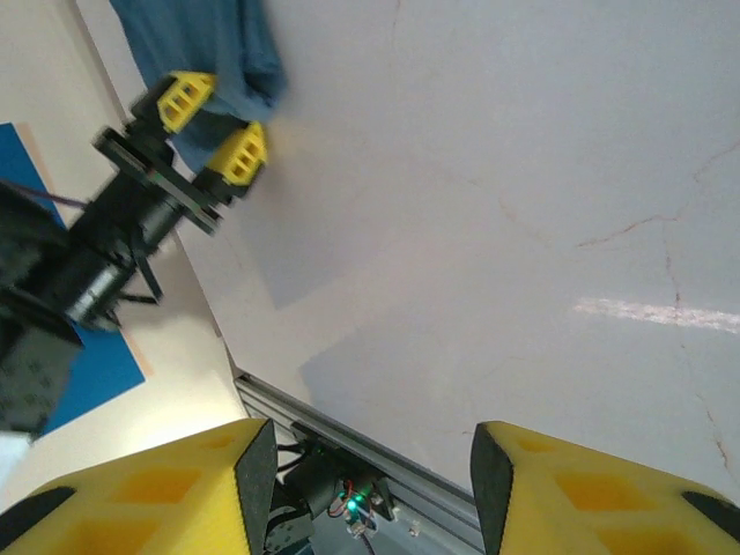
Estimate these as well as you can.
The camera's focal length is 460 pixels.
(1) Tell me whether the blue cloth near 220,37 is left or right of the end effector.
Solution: Left.
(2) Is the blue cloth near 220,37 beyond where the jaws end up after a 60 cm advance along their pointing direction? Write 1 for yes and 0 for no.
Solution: 0
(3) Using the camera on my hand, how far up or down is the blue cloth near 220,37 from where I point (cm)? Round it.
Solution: Up 8 cm.
